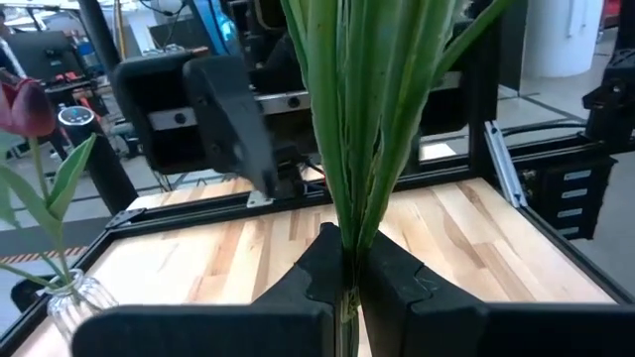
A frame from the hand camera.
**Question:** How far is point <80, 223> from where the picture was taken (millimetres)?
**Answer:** about 2636 mm

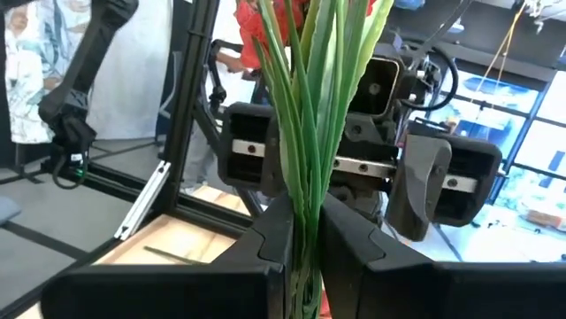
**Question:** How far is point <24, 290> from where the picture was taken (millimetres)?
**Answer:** about 336 mm

